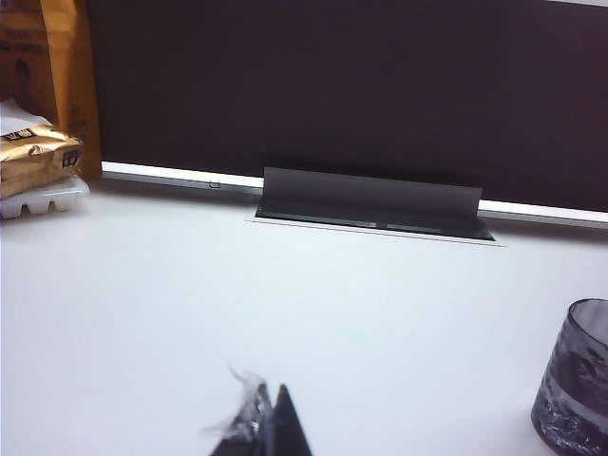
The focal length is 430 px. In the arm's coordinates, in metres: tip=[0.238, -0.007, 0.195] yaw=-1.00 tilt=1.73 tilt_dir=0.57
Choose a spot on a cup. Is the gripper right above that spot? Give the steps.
Cup: at (576, 380)
Spot straight below the gripper: below the picture
Offset right in the picture ≈ 0.195 m
Offset up in the picture ≈ 0.166 m
Picture right, in the arm's axes = (cos(yaw), sin(yaw)) = (cos(-1.00), sin(-1.00)) = (0.540, -0.841)
Picture up, in the arm's axes = (-sin(yaw), cos(yaw)) = (0.841, 0.540)
Move = offset right × picture right + offset up × picture up = 0.195 × (0.540, -0.841) + 0.166 × (0.841, 0.540) = (0.245, -0.074) m
Target = tip + move = (0.238, -0.007) + (0.245, -0.074) = (0.483, -0.081) m
Length of the move = √(0.245² + (-0.074)²) = 0.256 m
Lined up (within 0.02 m)? 0.256 ≥ 0.02, so no
